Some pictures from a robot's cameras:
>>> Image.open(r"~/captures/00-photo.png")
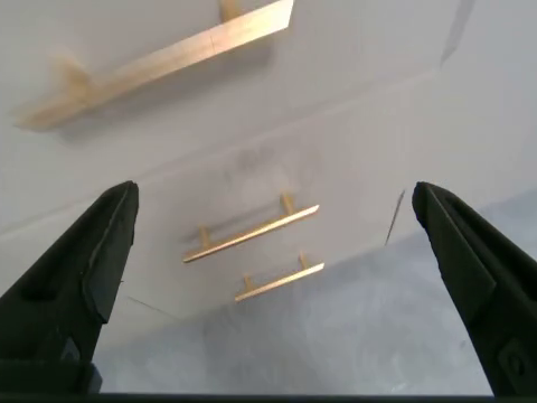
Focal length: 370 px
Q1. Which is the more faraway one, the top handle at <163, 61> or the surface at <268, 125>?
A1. surface at <268, 125>

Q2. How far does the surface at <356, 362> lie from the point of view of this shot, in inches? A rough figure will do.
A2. 31

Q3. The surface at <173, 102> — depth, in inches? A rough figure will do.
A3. 10

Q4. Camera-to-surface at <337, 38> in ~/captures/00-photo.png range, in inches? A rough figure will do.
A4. 10

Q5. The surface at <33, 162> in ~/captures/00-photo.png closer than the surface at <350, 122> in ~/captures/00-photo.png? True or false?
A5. True

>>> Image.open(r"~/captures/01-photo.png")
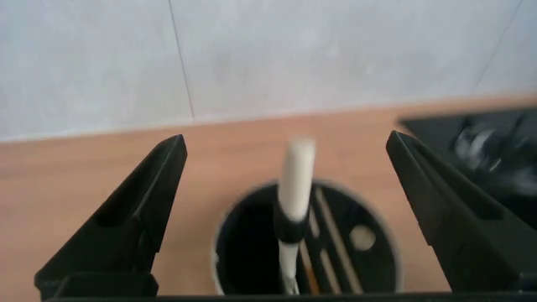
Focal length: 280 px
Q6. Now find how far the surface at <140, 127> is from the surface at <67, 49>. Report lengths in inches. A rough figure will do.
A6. 8

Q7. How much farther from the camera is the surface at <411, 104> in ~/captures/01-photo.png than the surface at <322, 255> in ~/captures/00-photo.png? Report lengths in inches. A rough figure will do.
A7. 5

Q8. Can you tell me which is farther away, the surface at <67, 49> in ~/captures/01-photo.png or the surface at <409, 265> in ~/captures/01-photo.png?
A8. surface at <67, 49> in ~/captures/01-photo.png

